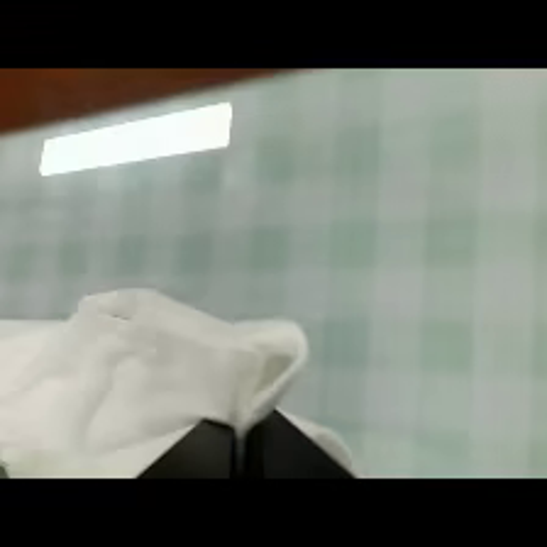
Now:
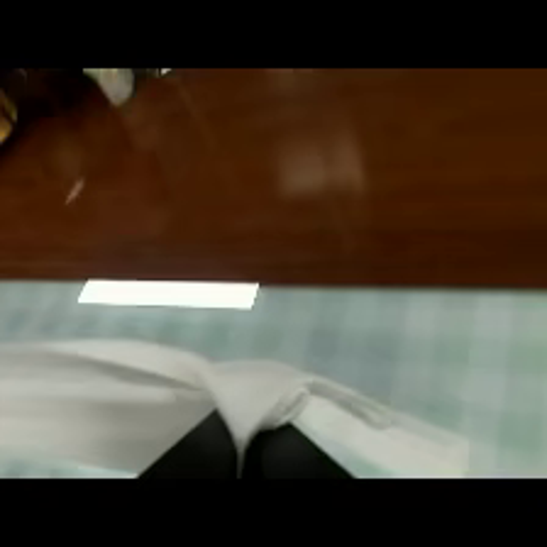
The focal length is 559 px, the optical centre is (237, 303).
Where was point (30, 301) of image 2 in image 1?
out of view
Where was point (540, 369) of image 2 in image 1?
out of view
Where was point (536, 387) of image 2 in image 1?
out of view
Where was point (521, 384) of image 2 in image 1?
out of view
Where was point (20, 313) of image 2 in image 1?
out of view
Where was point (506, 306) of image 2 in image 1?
out of view
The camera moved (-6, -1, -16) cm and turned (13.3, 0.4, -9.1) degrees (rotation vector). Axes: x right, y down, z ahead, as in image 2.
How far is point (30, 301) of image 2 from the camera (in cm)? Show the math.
In image 1: out of view, so can't triangulate
Depth ~ 94.1 cm
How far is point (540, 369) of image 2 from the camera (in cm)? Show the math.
In image 1: out of view, so can't triangulate
Depth ~ 58.8 cm
